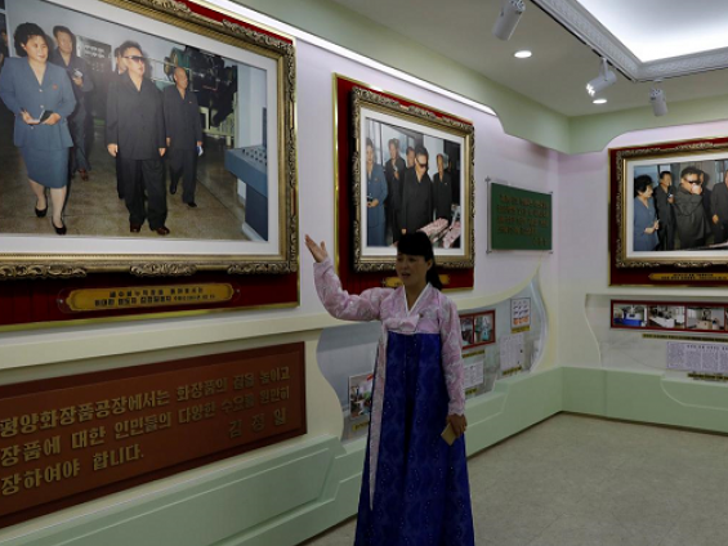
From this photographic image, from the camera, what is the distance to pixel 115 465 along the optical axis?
2.62 meters

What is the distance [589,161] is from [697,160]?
1049 mm

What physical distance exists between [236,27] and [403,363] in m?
1.91

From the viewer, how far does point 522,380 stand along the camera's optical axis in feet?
19.0

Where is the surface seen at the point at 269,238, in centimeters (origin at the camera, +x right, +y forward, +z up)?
(-51, 326, 19)

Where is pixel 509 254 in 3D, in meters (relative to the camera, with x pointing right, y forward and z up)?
(1.40, 5.73, 0.18)

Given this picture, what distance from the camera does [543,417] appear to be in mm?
6150

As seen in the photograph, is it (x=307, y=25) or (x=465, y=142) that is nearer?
(x=307, y=25)

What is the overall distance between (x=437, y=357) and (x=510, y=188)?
10.3 ft

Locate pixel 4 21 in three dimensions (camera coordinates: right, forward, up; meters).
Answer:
(-1.34, 2.27, 0.94)

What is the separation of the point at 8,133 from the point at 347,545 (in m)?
2.72

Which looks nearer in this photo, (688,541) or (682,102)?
(688,541)

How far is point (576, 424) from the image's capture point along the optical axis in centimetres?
610

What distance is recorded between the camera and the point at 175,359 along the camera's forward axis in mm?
2891

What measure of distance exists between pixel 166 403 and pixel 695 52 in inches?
191

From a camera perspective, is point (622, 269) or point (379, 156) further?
point (622, 269)

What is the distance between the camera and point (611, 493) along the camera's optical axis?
4.23 metres

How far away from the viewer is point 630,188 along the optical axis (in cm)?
615

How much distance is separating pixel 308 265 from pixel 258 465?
1.16 m

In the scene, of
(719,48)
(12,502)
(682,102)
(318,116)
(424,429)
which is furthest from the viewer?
(682,102)

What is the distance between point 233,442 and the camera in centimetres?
310

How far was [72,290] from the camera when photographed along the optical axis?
2.49m

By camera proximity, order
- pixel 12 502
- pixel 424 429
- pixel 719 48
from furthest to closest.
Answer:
pixel 719 48 > pixel 424 429 > pixel 12 502
